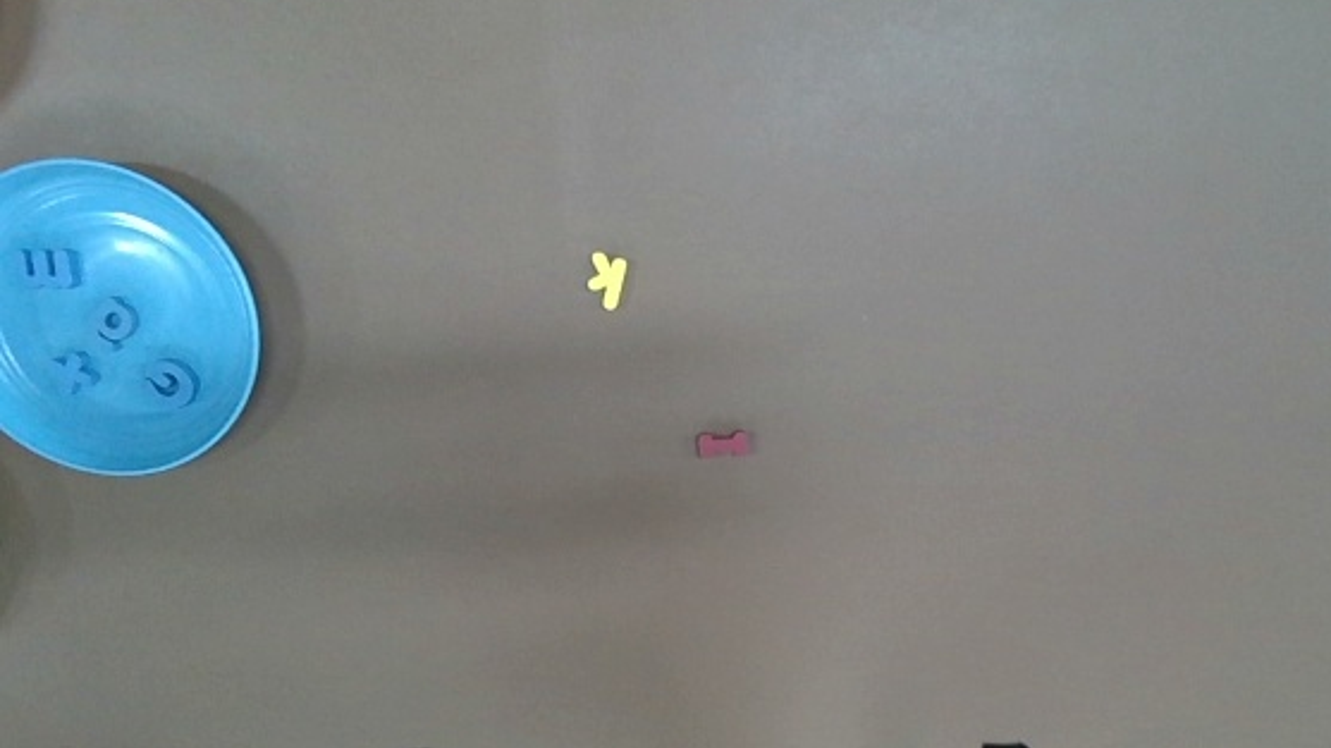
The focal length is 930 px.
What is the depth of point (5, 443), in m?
0.615
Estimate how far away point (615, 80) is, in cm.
56.6
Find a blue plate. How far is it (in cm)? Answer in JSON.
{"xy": [130, 326], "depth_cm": 58.7}
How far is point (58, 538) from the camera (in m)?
0.634
